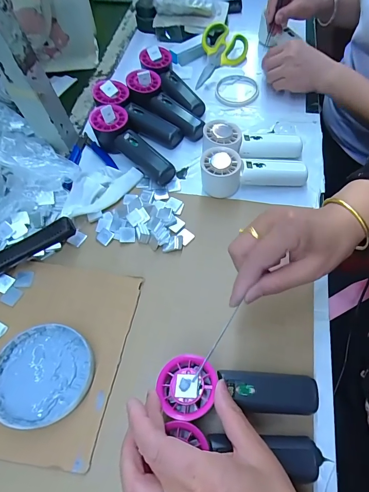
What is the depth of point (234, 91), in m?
0.597
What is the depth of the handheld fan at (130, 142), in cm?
48.1
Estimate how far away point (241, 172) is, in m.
0.437
